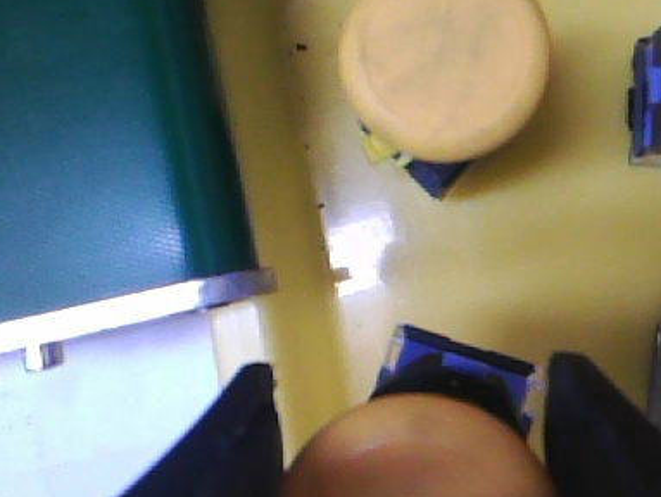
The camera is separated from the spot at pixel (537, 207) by 21.8 cm.
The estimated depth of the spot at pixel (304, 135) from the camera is 22.6 cm.
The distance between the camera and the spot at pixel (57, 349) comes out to 17.3 cm.
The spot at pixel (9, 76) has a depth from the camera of 16.5 cm.
